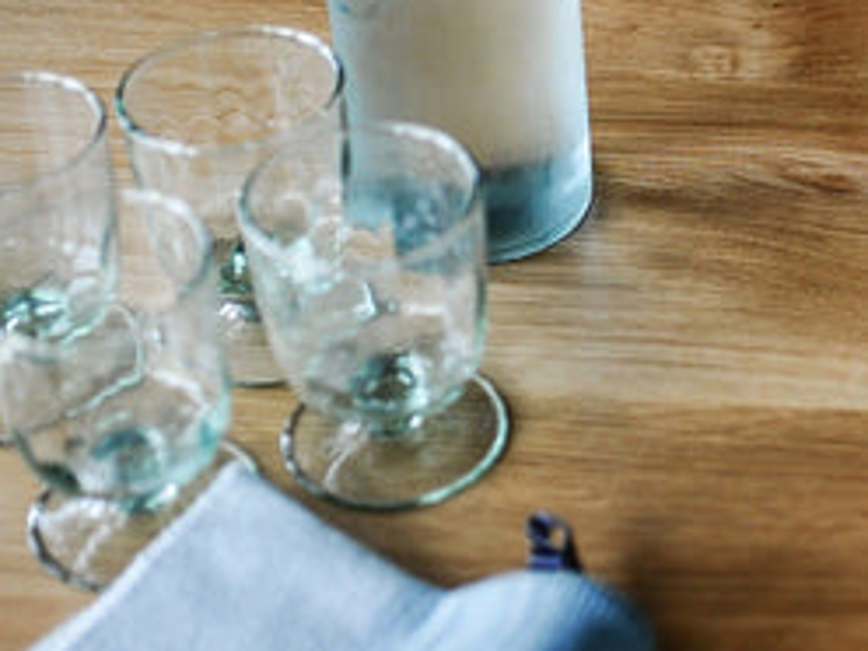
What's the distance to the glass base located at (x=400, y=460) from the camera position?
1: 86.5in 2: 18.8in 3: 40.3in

3: 40.3in

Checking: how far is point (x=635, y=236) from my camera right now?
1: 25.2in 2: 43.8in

2: 43.8in

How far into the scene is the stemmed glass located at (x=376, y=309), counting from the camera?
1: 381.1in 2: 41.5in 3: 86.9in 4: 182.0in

2: 41.5in

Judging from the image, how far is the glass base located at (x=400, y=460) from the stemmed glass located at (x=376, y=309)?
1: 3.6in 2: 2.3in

2: 2.3in

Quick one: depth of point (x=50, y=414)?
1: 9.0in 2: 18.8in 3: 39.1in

3: 39.1in

